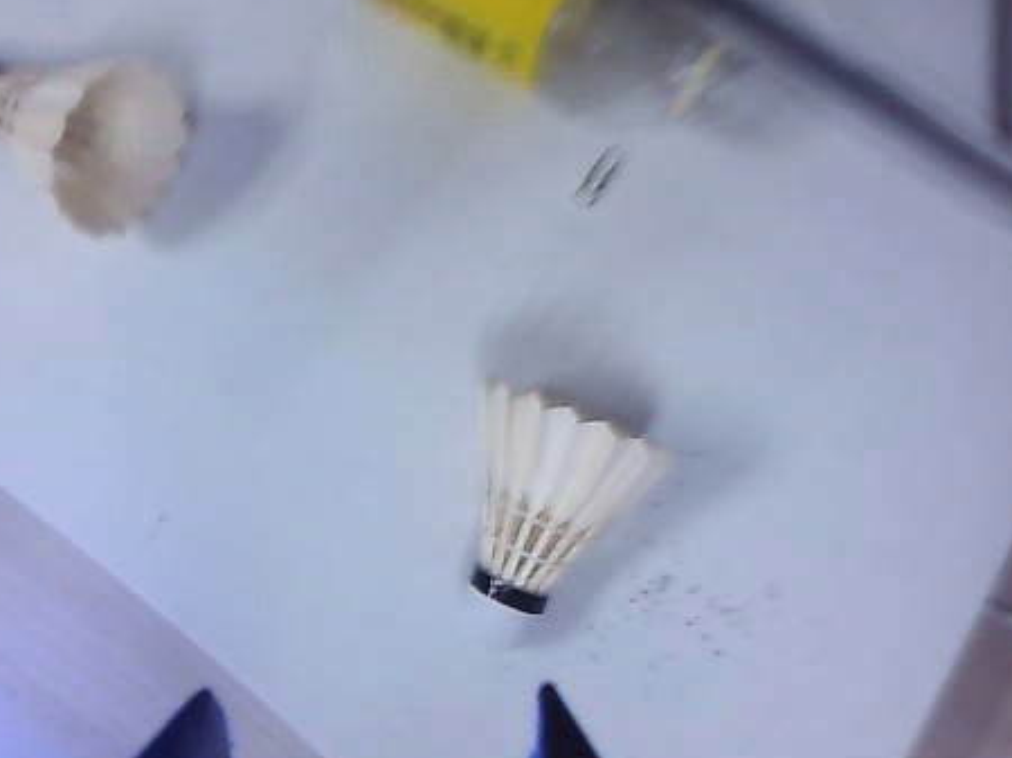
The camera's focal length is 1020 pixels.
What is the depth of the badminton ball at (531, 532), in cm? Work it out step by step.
True size ≈ 6.8 cm
Opposite edges: (502, 601), (583, 415)
Apparent size = sqrt((583 - 502)^2 + (601 - 415)^2) = 203 px
Depth = focal length * true size / apparent size = 1020 * 6.8 / 203 = 34.2 cm
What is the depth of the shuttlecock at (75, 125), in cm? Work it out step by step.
True size ≈ 5.4 cm
Opposite edges: (28, 175), (137, 61)
Apparent size = sqrt((137 - 28)^2 + (175 - 61)^2) = 158 px
Depth = focal length * true size / apparent size = 1020 * 5.4 / 158 = 34.9 cm
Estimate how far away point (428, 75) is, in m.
0.407
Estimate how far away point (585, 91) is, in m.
0.405
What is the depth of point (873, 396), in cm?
37.8
